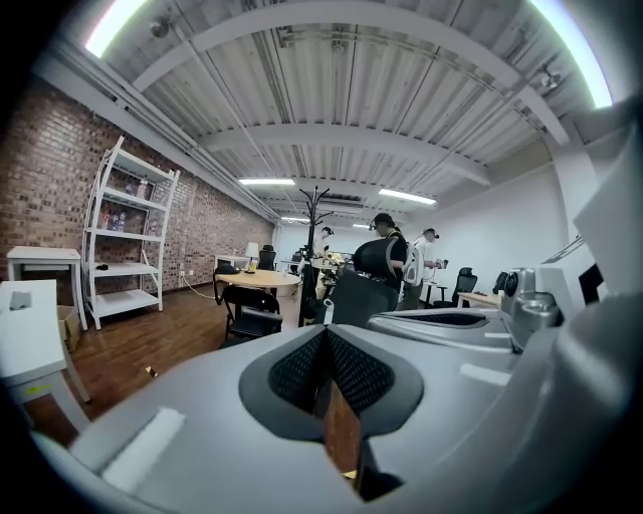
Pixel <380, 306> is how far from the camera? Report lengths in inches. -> 18 inches
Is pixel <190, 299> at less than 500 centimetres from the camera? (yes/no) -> yes
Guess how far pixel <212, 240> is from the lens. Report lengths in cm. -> 315 centimetres
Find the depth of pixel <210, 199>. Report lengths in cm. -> 289 centimetres
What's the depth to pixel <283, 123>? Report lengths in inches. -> 72 inches
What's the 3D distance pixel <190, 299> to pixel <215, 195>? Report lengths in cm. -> 239 centimetres
